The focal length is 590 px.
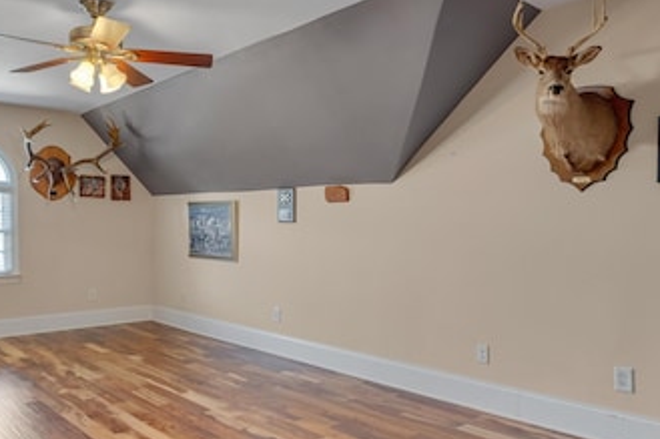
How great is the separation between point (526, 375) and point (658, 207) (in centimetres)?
124

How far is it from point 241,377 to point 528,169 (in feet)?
8.60

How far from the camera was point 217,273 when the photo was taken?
6.25m

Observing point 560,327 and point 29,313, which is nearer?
point 560,327

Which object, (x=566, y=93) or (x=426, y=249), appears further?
(x=426, y=249)

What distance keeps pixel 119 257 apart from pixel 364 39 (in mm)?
4536

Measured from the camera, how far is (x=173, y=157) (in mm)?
6253

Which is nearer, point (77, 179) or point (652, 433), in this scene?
point (652, 433)

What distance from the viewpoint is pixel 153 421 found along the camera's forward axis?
353 cm

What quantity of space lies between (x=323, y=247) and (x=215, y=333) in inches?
73.9

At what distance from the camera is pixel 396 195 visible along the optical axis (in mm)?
4523

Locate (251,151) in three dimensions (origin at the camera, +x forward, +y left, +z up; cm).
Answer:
(541, 75, 63)

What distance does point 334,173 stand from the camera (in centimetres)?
494

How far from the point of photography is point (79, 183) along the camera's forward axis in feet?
21.6

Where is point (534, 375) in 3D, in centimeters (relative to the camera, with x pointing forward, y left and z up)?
(375, -123, -96)

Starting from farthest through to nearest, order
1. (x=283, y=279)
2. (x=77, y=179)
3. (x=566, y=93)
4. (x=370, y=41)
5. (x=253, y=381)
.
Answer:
1. (x=77, y=179)
2. (x=283, y=279)
3. (x=253, y=381)
4. (x=370, y=41)
5. (x=566, y=93)

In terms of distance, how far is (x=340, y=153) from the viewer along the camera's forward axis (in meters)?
4.73

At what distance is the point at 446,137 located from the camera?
164 inches

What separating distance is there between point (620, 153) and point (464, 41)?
1071 millimetres

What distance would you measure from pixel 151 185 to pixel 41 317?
2033 mm

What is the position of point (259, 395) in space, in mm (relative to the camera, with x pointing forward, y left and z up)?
(4163, 523, -1277)

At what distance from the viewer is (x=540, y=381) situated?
372 centimetres

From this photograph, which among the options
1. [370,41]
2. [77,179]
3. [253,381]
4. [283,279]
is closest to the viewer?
[370,41]
